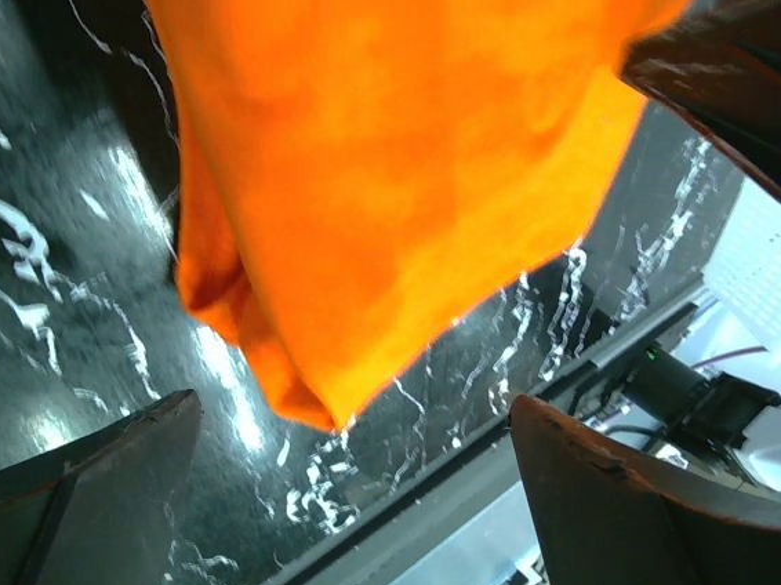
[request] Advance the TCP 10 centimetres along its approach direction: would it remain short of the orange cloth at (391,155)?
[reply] no
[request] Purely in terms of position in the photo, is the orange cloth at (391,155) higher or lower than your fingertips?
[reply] higher
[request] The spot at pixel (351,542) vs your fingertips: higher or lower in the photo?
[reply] lower
